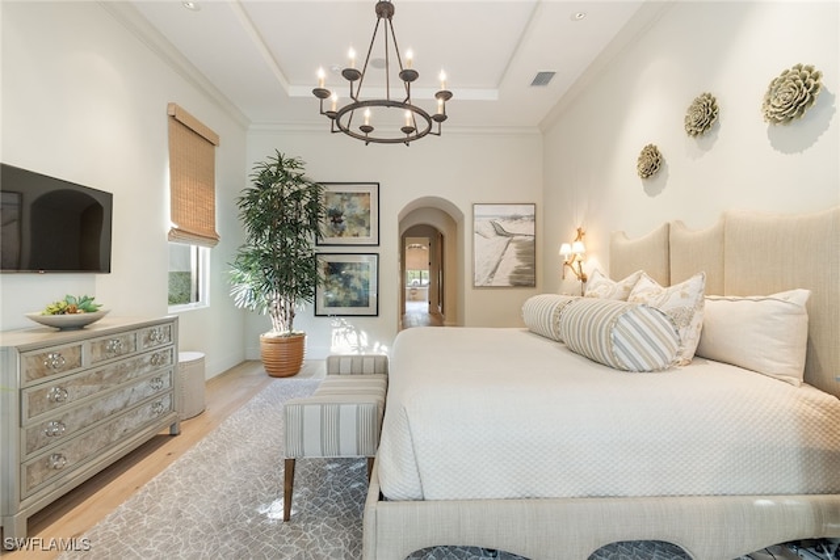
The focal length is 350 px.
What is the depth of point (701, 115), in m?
2.215
